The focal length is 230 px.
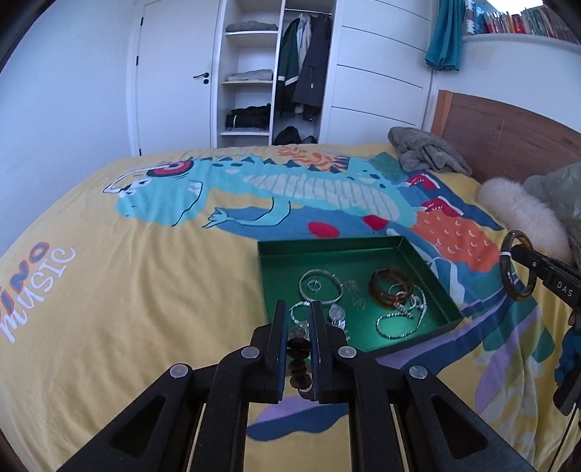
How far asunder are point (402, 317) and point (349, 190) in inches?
17.14

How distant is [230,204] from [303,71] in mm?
1195

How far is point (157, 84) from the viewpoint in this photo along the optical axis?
1570mm

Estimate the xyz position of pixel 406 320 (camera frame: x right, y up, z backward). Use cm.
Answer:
(17.9, -12.9, -31.0)

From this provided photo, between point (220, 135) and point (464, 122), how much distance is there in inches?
60.13

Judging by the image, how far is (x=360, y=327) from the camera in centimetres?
29.8

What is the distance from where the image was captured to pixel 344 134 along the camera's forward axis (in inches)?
55.79

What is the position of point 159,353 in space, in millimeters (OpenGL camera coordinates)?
(-170, -148, -235)

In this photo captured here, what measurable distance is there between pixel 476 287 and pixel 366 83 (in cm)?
139.8

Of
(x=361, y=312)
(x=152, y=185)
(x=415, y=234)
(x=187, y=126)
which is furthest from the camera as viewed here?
(x=187, y=126)

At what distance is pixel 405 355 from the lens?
0.26 meters

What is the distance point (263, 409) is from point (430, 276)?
347 mm

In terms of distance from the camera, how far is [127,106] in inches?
64.14

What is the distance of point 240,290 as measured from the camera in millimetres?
337

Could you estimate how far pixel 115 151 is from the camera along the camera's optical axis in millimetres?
1661

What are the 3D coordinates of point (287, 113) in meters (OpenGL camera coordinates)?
(-0.026, 0.911, -1.558)

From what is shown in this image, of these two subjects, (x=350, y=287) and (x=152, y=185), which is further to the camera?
(x=152, y=185)

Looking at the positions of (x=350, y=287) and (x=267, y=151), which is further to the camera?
(x=267, y=151)

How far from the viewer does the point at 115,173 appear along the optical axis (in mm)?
768

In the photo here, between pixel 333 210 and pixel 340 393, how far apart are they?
0.51 metres

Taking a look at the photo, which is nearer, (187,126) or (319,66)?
(319,66)

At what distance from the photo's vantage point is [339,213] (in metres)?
0.53

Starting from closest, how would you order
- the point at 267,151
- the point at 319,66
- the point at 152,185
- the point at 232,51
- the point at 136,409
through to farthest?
1. the point at 136,409
2. the point at 152,185
3. the point at 267,151
4. the point at 319,66
5. the point at 232,51
